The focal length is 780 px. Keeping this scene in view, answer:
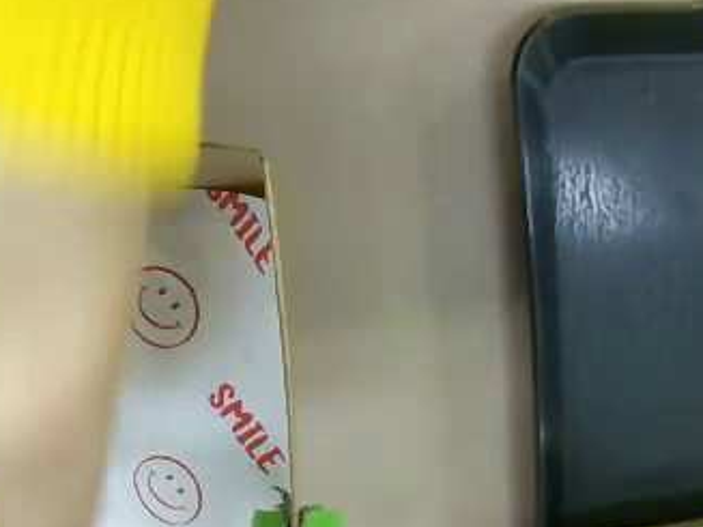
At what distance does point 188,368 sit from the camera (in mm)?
164

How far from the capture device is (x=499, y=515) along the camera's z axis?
1.200 feet

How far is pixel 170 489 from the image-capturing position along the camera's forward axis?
6.63 inches

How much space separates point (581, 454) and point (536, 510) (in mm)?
34

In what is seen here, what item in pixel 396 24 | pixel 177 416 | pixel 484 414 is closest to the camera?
pixel 177 416

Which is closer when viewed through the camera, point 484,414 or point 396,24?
point 396,24

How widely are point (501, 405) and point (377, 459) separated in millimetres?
64

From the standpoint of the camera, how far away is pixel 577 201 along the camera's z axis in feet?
1.089

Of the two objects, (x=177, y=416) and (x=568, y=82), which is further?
(x=568, y=82)

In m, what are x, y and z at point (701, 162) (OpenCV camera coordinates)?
(0.159, -0.048, 0.330)

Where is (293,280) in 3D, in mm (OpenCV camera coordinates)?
(-25, 7, 342)

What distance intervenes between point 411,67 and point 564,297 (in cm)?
12.0

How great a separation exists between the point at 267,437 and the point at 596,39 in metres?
0.232

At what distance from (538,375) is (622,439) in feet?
0.207

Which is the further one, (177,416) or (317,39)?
(317,39)

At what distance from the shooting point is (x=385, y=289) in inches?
13.52

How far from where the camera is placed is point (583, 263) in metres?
0.336

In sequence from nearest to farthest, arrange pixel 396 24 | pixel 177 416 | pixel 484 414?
pixel 177 416 < pixel 396 24 < pixel 484 414

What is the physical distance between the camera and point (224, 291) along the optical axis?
16.1 cm

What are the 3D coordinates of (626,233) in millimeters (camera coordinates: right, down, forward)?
(123, -15, 334)

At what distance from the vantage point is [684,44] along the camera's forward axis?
0.316 meters

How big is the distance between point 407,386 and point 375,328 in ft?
0.103

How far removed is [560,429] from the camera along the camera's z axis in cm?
34.8
